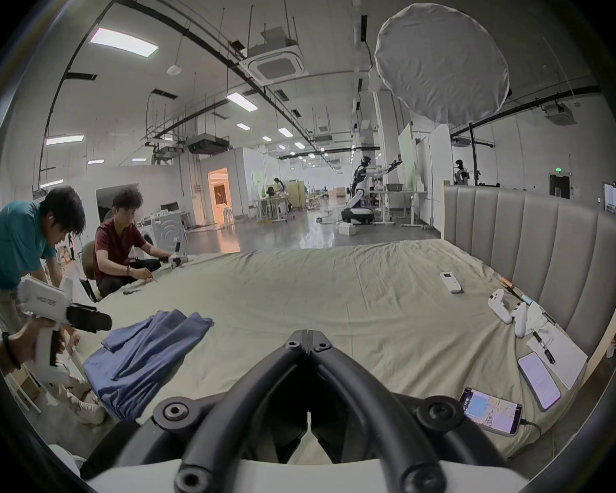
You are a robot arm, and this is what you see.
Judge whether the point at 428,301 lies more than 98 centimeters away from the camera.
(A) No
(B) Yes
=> (A) No
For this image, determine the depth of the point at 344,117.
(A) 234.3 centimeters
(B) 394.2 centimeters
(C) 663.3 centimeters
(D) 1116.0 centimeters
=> (C) 663.3 centimeters
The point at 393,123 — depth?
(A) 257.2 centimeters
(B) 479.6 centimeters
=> (B) 479.6 centimeters
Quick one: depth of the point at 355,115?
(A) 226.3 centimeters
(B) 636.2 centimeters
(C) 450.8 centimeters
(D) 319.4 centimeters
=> (B) 636.2 centimeters
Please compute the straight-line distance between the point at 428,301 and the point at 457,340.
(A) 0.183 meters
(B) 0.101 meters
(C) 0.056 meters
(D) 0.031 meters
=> (A) 0.183 meters
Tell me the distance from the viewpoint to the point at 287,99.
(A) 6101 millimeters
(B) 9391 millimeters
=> (A) 6101 millimeters
